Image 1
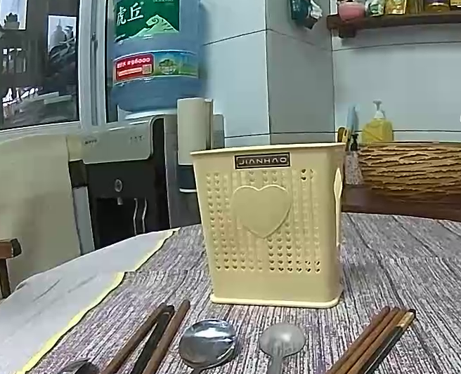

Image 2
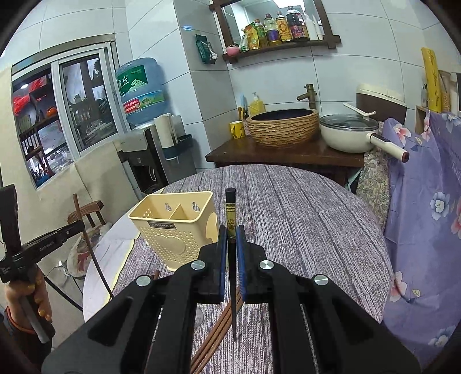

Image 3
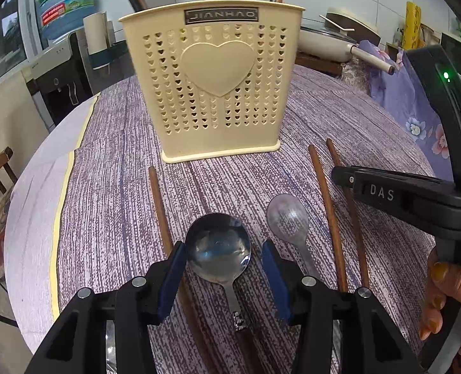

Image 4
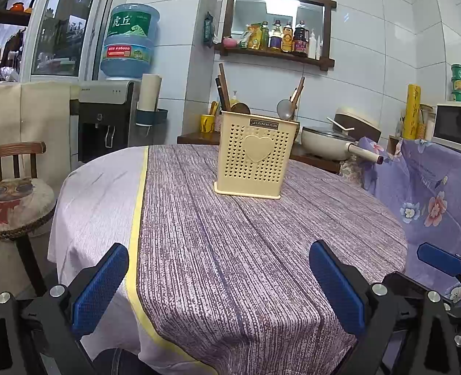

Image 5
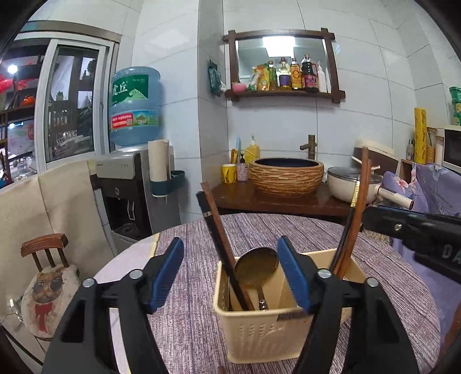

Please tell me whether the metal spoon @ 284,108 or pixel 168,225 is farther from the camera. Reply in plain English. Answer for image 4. The metal spoon @ 284,108 is the farther one.
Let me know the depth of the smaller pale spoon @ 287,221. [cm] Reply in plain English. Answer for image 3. The smaller pale spoon @ 287,221 sits about 14.1 cm away.
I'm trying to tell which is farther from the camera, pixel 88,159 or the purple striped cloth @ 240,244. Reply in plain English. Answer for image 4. I'd go with pixel 88,159.
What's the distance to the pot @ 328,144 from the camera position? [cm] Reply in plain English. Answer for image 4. The camera is 93.0 cm from the pot @ 328,144.
